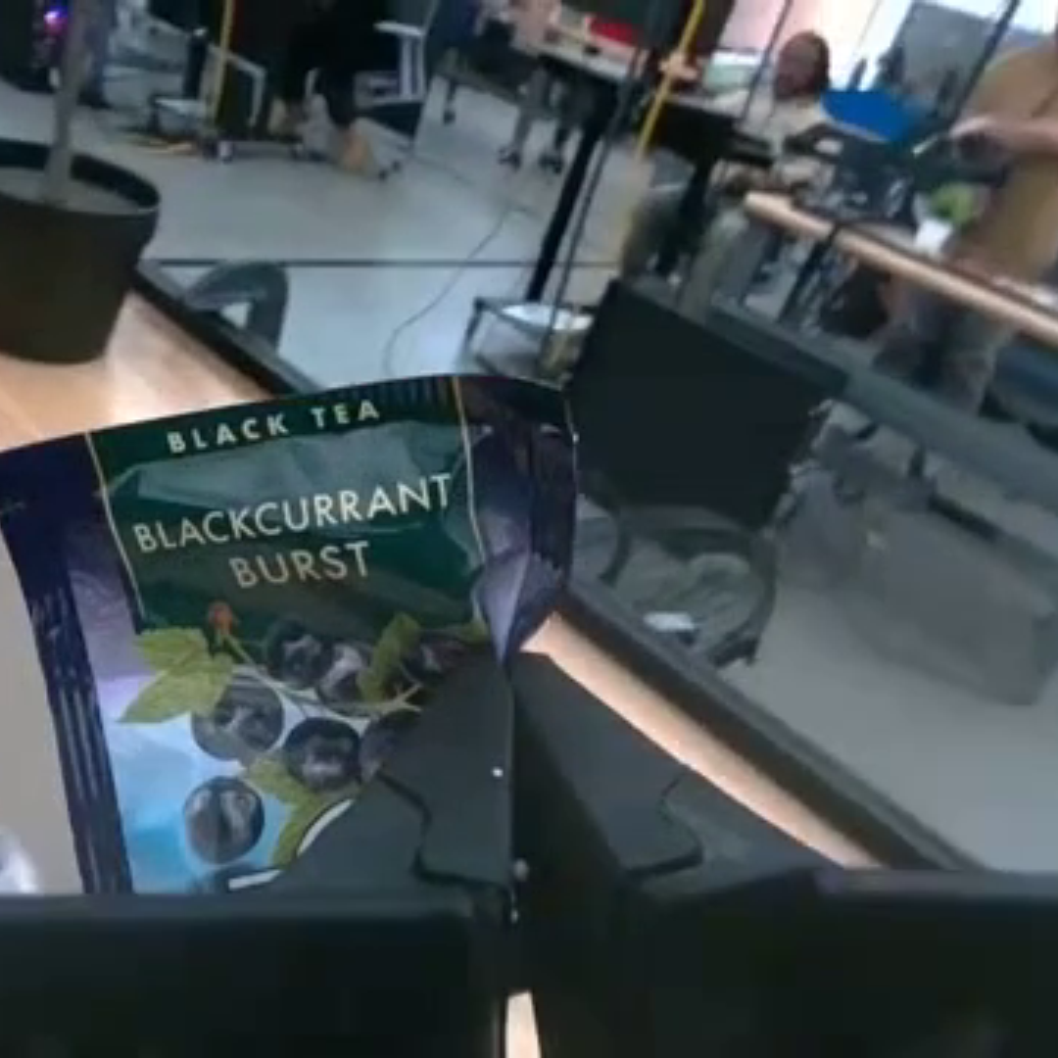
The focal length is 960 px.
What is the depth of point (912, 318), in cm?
284.9
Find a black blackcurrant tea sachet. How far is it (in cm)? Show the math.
Position in the image: (280, 553)
Edge pixels: (47, 683), (563, 580)
Apparent size = sqrt((563 - 47)^2 + (683 - 580)^2) = 526 px
Actual size: about 6.8 cm
Distance = focal length * actual size / apparent size = 960 * 6.8 / 526 = 12.4 cm
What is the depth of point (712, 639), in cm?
147.0
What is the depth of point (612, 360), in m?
2.393
